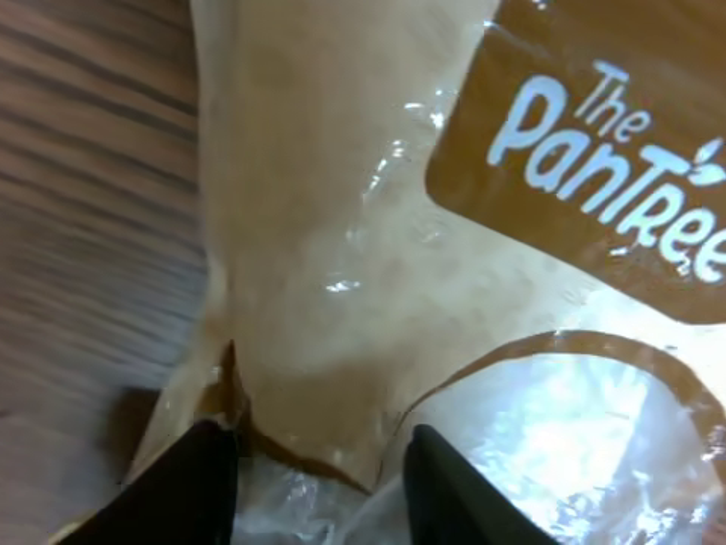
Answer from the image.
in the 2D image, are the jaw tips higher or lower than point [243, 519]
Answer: higher
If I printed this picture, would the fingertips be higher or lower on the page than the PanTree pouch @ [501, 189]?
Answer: lower
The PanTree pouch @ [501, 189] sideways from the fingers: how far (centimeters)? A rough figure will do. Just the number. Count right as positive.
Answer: +3
